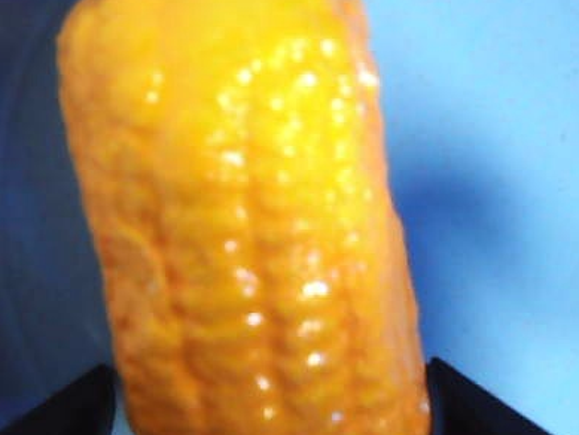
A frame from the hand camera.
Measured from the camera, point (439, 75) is 12.6 centimetres away.
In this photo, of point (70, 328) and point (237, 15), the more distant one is point (70, 328).
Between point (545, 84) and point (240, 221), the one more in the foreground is point (240, 221).
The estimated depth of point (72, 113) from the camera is 9.0 centimetres.
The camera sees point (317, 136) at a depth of 8.9 centimetres.
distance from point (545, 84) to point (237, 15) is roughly 7.2 centimetres
